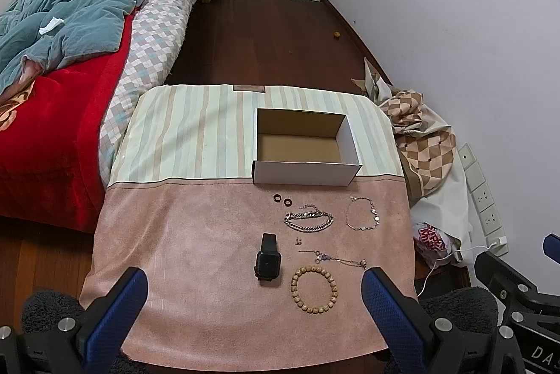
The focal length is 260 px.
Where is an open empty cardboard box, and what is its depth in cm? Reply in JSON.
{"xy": [304, 146], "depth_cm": 50.4}
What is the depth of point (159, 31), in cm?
70.3
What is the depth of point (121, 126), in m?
0.500
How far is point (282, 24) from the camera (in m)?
1.635
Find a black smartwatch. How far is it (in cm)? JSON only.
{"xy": [268, 256], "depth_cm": 34.9}
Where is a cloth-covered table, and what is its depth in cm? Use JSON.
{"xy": [186, 265], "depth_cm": 38.3}
